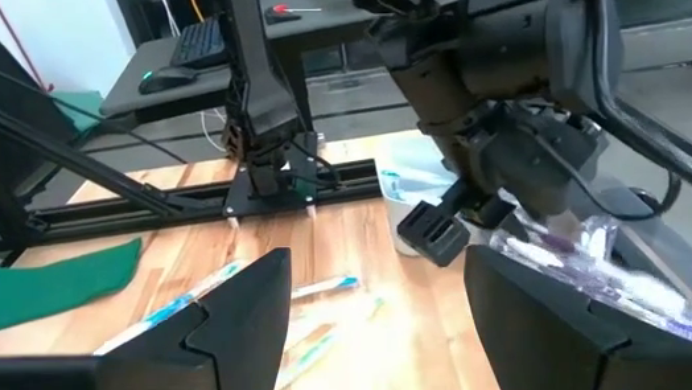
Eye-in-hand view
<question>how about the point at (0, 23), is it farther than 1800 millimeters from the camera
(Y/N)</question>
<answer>Y</answer>
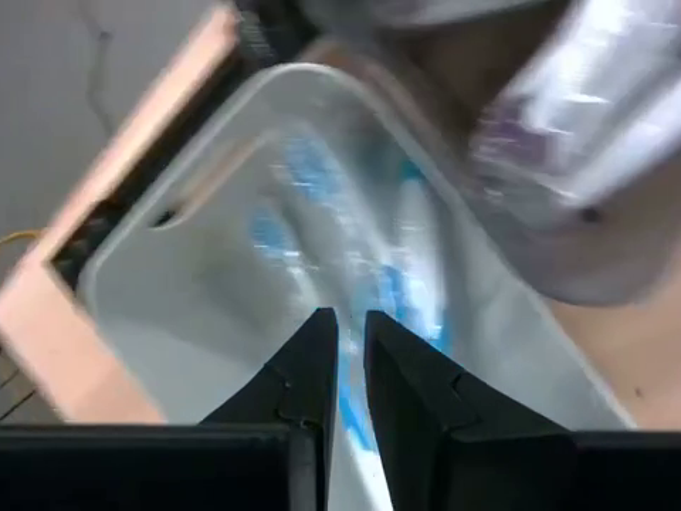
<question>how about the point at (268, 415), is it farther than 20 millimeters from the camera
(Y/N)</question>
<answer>Y</answer>
